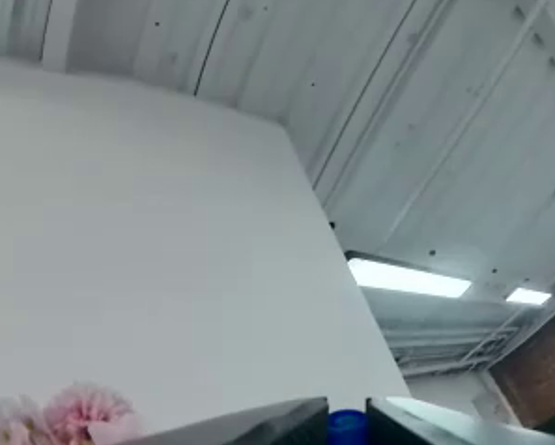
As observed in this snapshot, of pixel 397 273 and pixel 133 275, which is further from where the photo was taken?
pixel 397 273

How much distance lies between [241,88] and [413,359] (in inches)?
151.05

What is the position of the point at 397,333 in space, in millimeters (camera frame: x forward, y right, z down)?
(2639, 1245, 1180)

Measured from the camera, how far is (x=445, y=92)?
1.370m

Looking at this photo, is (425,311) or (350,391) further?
(425,311)

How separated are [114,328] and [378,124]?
5.013 feet

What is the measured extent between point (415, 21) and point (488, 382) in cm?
564.0

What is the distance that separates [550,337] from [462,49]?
15.908 ft

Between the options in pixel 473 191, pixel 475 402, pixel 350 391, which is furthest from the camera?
pixel 475 402

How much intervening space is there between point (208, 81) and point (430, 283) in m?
1.675

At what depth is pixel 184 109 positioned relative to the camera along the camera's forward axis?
39.84 inches

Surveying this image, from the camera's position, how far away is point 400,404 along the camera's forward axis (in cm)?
8.1

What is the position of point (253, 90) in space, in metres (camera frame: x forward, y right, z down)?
(1.292, -0.126, -0.607)

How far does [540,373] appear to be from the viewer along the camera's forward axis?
2962mm

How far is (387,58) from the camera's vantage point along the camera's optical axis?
1.260 metres

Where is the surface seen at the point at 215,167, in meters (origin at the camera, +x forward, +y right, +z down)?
(0.684, -0.147, -0.131)

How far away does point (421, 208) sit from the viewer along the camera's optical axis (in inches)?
72.42

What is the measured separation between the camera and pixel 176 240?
417 mm

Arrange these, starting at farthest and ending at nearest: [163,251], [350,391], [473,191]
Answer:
1. [473,191]
2. [163,251]
3. [350,391]

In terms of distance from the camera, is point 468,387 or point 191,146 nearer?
point 191,146

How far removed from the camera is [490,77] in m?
1.319

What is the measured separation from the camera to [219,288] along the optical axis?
14.42 inches

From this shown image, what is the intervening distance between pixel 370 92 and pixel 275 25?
22.12 inches
